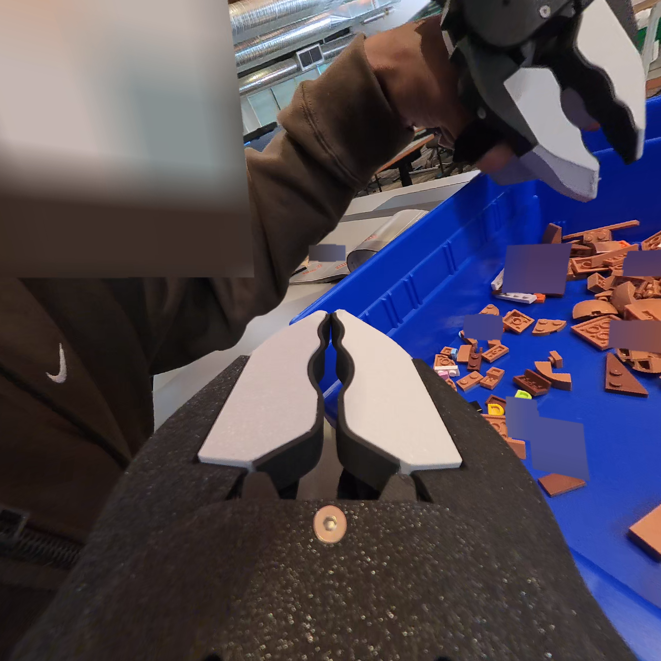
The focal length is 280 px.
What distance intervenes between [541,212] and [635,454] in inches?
9.08

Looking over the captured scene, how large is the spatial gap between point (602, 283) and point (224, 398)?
267mm

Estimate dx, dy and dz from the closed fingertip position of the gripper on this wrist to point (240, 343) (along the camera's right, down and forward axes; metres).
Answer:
(-0.137, 0.029, 0.278)

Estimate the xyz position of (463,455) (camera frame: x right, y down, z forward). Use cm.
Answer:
(3.2, 3.0, 6.6)

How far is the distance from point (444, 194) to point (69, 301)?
61.9 cm

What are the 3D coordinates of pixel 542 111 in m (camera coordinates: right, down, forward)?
(0.123, -0.127, 0.160)

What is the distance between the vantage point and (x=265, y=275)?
0.885 feet

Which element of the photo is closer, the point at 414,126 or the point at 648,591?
the point at 648,591

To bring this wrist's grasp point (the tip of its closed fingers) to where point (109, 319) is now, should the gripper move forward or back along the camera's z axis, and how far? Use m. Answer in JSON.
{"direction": "forward", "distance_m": 0.077}

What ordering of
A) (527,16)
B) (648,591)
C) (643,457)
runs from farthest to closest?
(527,16)
(643,457)
(648,591)

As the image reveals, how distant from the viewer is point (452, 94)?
19.0 cm

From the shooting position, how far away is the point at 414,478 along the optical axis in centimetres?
6.2

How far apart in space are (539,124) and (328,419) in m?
0.216

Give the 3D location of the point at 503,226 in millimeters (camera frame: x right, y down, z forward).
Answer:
(152, -91, 244)

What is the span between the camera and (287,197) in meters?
0.234

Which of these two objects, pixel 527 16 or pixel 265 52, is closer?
pixel 527 16

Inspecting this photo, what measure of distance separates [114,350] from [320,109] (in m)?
0.249

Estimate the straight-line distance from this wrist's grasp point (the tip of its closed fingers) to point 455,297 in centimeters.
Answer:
13.0

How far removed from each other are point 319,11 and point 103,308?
22.208ft

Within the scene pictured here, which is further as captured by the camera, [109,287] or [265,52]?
[265,52]

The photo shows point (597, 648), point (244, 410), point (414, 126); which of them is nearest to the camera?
point (597, 648)

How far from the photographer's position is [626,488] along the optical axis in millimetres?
119

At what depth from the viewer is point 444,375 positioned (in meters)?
0.200

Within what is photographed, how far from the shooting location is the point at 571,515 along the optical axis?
0.120 metres

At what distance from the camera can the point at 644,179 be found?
20.8cm

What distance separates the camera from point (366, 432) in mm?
71

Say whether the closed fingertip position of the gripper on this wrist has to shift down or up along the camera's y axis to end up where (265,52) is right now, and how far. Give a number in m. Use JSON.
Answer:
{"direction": "up", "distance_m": 4.692}
